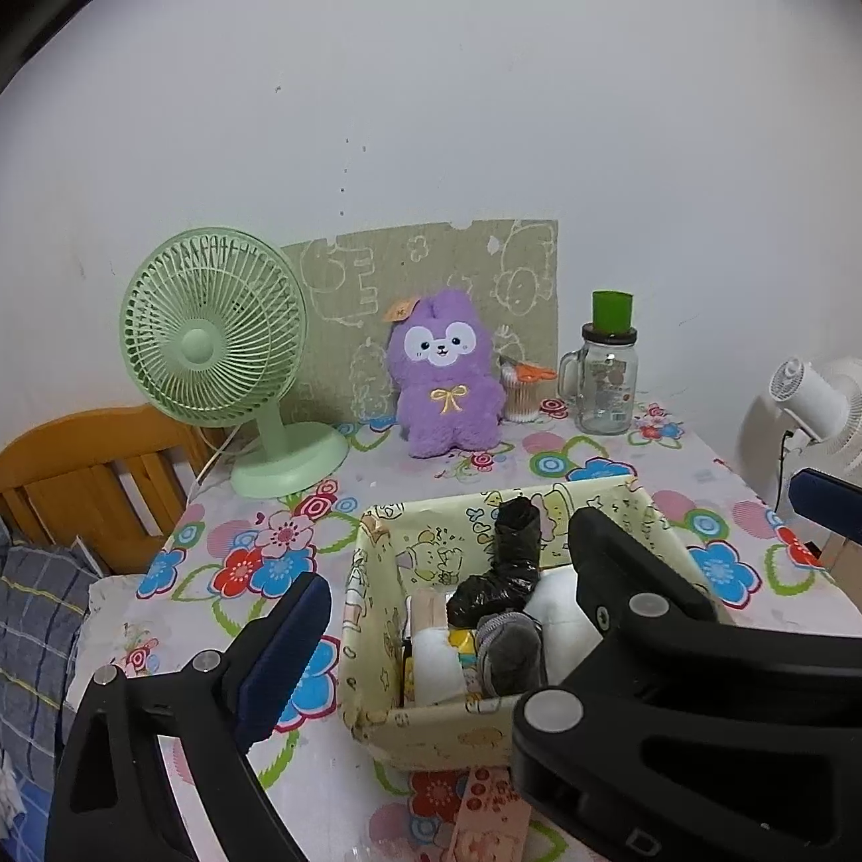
- If a depth map placed the green desk fan at (x=213, y=321) at the distance where the green lid really is, would the mapped distance for the green desk fan at (x=213, y=321) be too low or too high?
= too high
- Suppose the green desk fan at (x=213, y=321) is rotated so it points at the green lid. Does it then point left or right in the camera's view?
= right
- If x-coordinates increased from the right edge toward the left edge, would the green desk fan at (x=213, y=321) have a higher x-coordinate than the green lid?
= yes
- For a narrow frame that holds only half the photo, right or left, which half should go in so the white fan at (x=820, y=399) is excluded?
= left
- A person stands across from the camera looking straight at it. To that person, is the white fan at (x=820, y=399) on the left or right side of the purple plush?
= left
- Is it correct to say that the green lid sits farther from the camera than the green desk fan at (x=213, y=321)?
= yes
